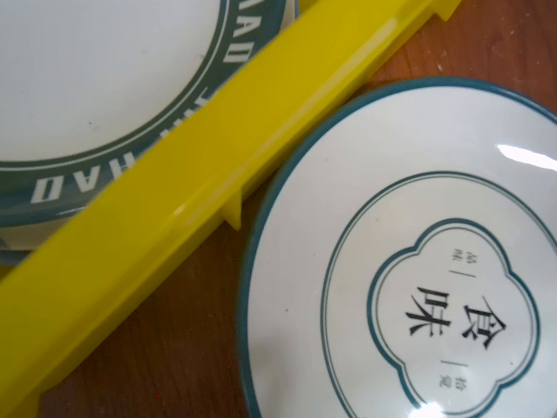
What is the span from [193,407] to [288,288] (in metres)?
0.07

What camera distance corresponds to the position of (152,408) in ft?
0.45

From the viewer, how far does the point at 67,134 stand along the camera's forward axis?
135 millimetres

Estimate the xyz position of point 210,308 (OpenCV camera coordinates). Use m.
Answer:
(-0.030, 0.043, 0.149)

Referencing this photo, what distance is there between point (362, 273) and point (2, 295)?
0.12 metres

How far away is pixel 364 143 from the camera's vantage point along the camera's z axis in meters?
0.14

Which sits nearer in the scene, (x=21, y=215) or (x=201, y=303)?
(x=21, y=215)

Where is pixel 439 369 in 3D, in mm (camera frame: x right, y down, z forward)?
(73, 68, 136)

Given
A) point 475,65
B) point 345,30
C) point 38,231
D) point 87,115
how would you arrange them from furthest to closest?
point 475,65
point 87,115
point 38,231
point 345,30

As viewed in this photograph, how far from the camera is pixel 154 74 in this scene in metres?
0.15

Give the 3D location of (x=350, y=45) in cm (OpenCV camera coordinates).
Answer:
(2.0, -4.0, 9.3)

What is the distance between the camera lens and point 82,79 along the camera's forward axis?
14.2 centimetres

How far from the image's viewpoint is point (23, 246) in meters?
0.12

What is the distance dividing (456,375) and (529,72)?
18.3cm

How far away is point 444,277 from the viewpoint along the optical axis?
14.7 centimetres

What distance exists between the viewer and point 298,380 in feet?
0.42

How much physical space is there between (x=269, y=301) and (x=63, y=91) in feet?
0.36

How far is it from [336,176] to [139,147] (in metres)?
0.08

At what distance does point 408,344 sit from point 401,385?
0.02 metres

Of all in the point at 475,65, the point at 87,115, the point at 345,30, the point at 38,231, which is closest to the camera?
the point at 345,30

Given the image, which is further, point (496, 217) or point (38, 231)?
point (496, 217)

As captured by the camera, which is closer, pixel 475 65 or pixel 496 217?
pixel 496 217

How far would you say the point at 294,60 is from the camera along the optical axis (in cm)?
9.1
